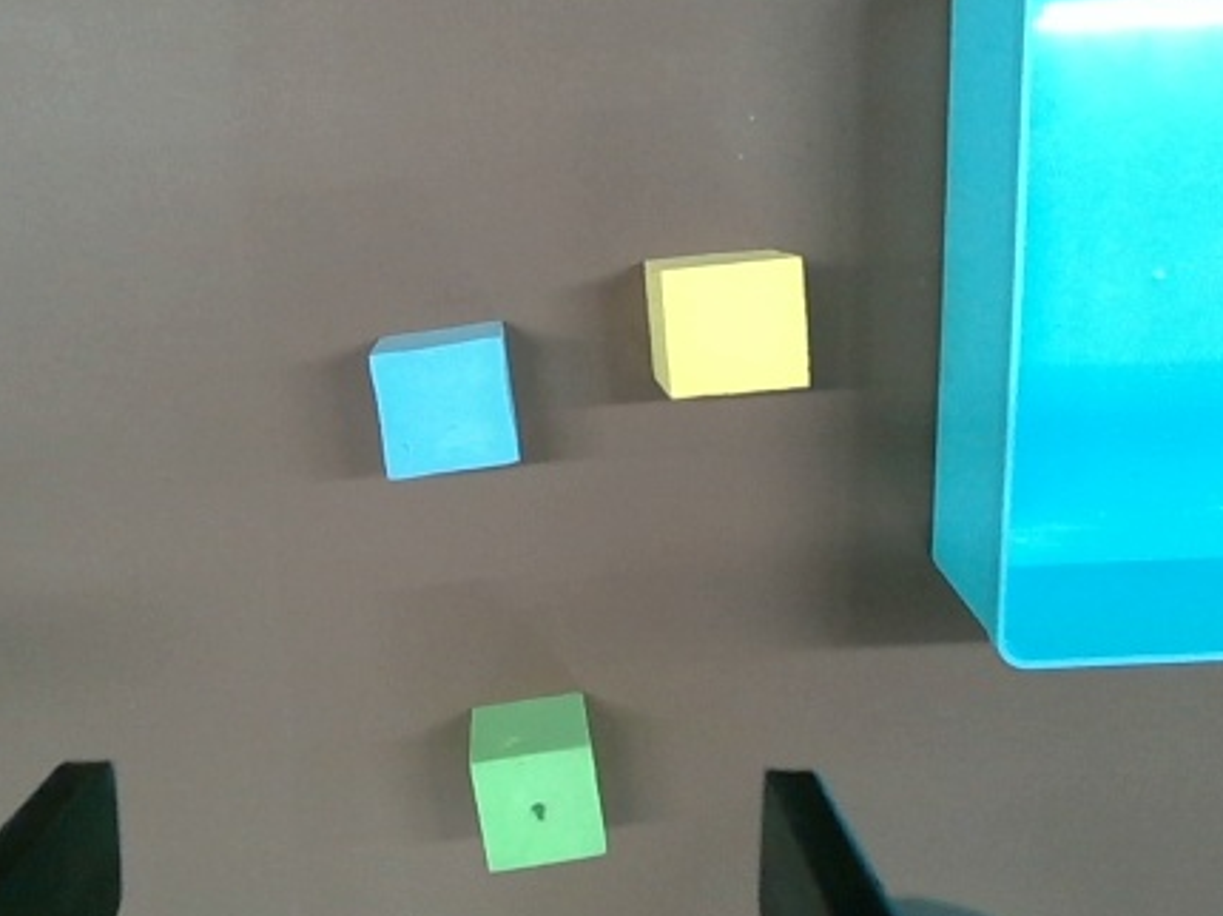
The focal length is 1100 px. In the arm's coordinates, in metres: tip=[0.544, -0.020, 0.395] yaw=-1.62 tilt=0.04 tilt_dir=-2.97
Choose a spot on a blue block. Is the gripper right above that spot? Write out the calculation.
Blue block: pixel (442, 382)
Spot straight below the gripper: (483, 410)
Error right in the picture ≈ -0.018 m
Error up in the picture ≈ 0.012 m
Picture right, in the arm's axes = (cos(yaw), sin(yaw)) = (cos(-1.62), sin(-1.62)) = (-0.049, -0.999)
Picture up, in the arm's axes = (-sin(yaw), cos(yaw)) = (0.999, -0.049)
Move = error right × picture right + error up × picture up = -0.018 × (-0.049, -0.999) + 0.012 × (0.999, -0.049) = (0.013, 0.017) m
Target = tip + move = (0.544, -0.020) + (0.013, 0.017) = (0.557, -0.003) m
Distance to move = √(0.013² + 0.017²) = 0.021 m
Lined up (within 0.02 m)? 0.021 ≥ 0.02, so no
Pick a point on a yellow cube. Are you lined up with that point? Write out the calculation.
Yellow cube: pixel (726, 311)
Spot straight below the gripper: (483, 410)
Error right in the picture ≈ 0.109 m
Error up in the picture ≈ 0.042 m
Picture right, in the arm's axes = (cos(yaw), sin(yaw)) = (cos(-1.62), sin(-1.62)) = (-0.049, -0.999)
Picture up, in the arm's axes = (-sin(yaw), cos(yaw)) = (0.999, -0.049)
Move = error right × picture right + error up × picture up = 0.109 × (-0.049, -0.999) + 0.042 × (0.999, -0.049) = (0.037, -0.111) m
Target = tip + move = (0.544, -0.020) + (0.037, -0.111) = (0.581, -0.131) m
Distance to move = √(0.037² + (-0.111)²) = 0.117 m
Lined up (within 0.02 m)? 0.117 ≥ 0.02, so no
